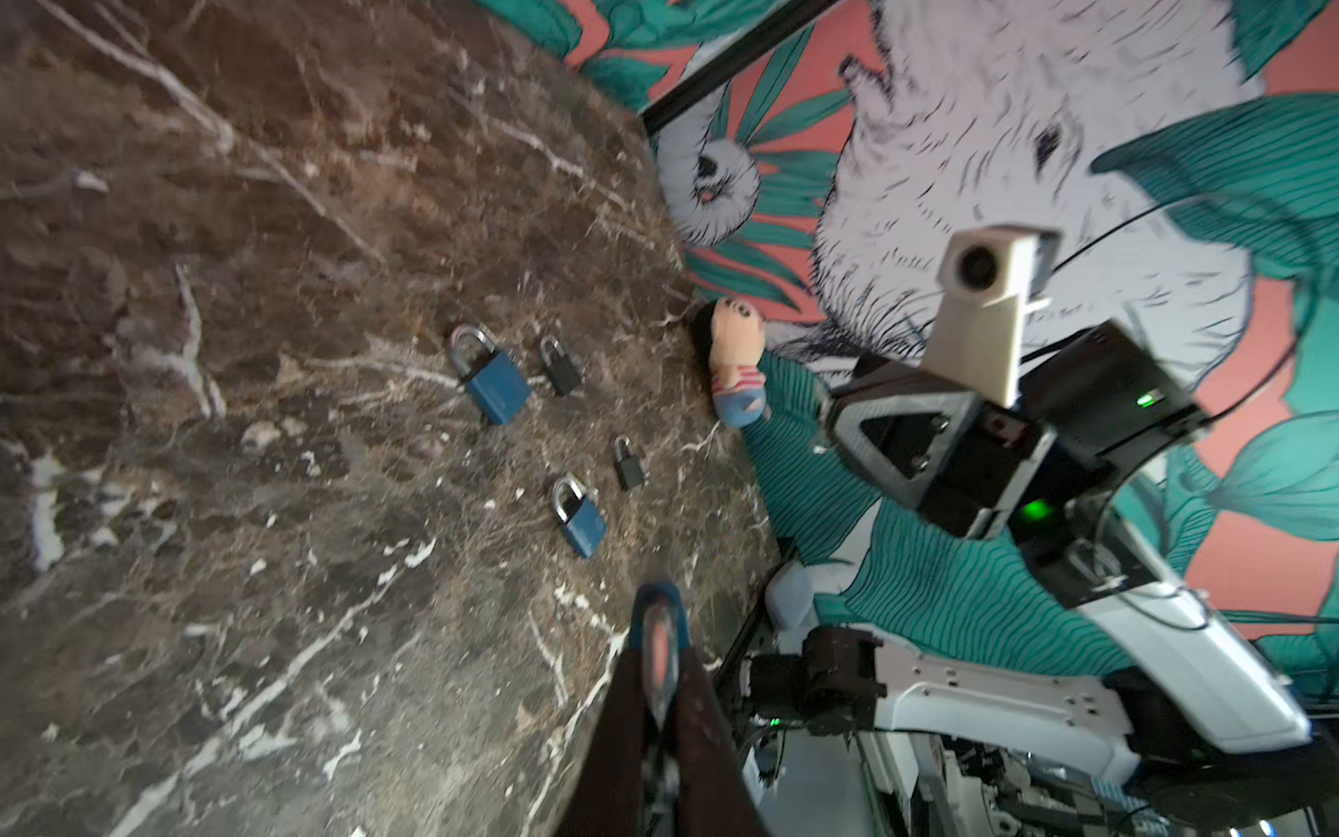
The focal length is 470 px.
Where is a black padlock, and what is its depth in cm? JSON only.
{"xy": [565, 376], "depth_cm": 42.2}
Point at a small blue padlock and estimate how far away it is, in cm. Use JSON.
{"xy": [499, 388], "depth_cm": 35.0}
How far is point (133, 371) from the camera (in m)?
0.203
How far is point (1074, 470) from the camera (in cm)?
27.9
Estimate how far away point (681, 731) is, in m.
0.071
